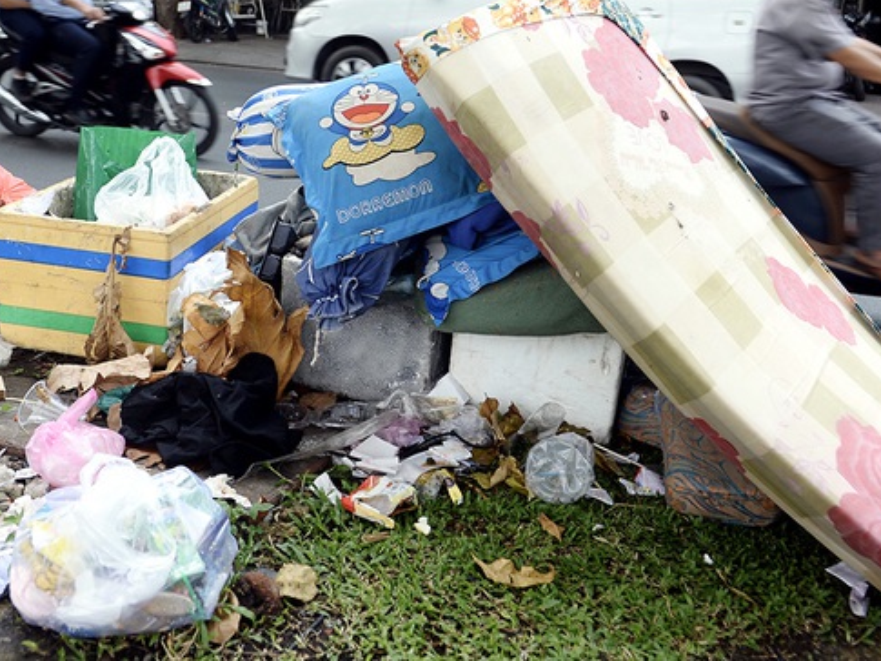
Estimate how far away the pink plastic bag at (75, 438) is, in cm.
298.8
